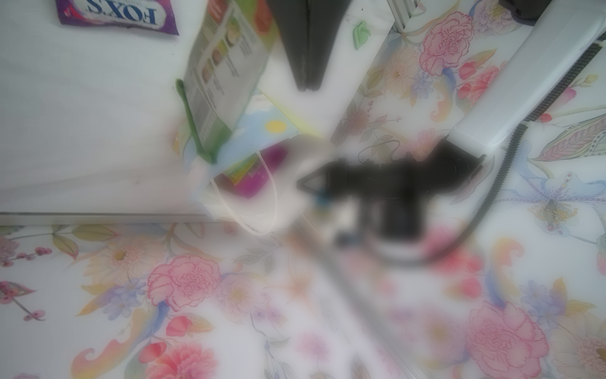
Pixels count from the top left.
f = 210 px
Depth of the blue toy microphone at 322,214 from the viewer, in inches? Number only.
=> 19.6
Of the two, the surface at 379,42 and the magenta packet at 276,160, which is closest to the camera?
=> magenta packet at 276,160
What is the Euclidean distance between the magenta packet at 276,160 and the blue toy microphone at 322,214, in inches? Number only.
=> 6.1
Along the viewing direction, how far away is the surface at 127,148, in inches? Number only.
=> 15.9
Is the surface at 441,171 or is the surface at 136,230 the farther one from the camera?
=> surface at 136,230
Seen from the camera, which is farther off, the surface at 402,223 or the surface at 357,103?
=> surface at 357,103
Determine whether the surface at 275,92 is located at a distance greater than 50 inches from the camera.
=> Nope.
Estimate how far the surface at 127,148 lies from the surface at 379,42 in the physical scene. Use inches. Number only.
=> 27.7
